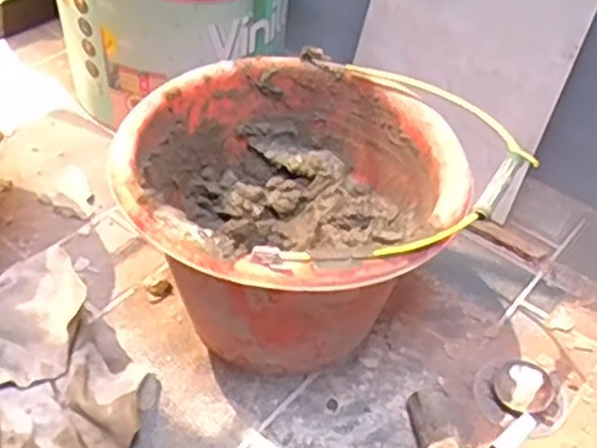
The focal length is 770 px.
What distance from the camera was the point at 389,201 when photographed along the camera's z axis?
0.735 meters

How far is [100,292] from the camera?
765 mm

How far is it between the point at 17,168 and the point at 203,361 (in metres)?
0.356

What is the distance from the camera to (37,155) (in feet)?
2.989

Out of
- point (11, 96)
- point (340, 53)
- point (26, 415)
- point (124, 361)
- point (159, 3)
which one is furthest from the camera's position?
point (340, 53)

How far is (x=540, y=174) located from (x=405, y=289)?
29.1cm

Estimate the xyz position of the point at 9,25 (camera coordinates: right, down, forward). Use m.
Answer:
(-0.398, -0.274, 1.068)

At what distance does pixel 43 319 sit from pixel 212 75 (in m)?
0.266

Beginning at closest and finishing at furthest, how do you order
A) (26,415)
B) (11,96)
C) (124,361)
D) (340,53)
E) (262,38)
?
(26,415) → (124,361) → (262,38) → (11,96) → (340,53)

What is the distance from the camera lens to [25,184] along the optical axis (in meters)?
0.877

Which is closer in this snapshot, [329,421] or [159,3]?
[329,421]

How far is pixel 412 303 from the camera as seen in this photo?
0.771 meters

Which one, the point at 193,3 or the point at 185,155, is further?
the point at 193,3

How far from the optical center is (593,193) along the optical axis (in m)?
0.919

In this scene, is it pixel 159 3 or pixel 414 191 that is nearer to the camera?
pixel 414 191

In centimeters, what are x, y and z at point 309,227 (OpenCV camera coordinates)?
(1.0, 0.3, 72.1)

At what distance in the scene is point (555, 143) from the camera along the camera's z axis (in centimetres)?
91.0

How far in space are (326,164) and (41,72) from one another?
481mm

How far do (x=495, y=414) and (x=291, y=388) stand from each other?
184 mm

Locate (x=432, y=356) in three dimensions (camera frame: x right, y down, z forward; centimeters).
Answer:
(12.8, 12.7, 73.4)

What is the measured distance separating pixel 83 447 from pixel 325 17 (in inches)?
28.69

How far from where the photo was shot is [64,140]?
0.929m

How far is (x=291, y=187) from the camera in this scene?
76.5cm
